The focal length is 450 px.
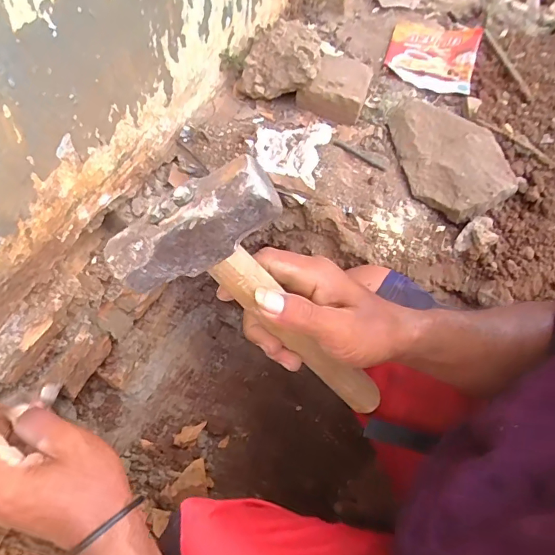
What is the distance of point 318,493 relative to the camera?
2.726ft

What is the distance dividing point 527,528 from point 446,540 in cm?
9.1

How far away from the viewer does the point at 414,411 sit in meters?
0.517

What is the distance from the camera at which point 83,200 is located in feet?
1.765

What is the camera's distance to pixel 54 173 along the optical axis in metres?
0.478

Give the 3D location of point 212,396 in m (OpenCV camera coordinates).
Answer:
(-0.134, 0.244, 0.919)

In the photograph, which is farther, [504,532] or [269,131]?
[269,131]

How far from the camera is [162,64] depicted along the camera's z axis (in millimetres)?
585

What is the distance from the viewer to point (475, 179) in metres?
0.674

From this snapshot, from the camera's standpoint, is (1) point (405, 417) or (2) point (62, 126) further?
(1) point (405, 417)

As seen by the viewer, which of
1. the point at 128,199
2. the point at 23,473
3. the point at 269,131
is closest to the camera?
the point at 23,473

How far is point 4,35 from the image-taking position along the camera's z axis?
1.205 ft

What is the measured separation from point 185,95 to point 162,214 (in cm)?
48.4

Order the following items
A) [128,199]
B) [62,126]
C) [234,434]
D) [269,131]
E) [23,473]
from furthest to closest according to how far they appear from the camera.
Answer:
[234,434] > [269,131] > [128,199] > [62,126] > [23,473]

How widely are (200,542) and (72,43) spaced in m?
0.473

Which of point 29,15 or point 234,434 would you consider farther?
point 234,434

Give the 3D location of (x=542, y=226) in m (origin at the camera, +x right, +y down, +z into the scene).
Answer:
(0.390, -0.075, 0.661)

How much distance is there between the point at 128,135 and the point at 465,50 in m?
0.706

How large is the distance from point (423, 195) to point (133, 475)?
67.8 centimetres

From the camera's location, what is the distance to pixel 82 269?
0.625 m

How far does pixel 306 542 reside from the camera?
424 mm

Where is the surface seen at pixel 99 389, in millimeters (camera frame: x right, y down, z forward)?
(-311, 196, 787)

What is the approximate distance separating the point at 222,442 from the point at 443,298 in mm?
492
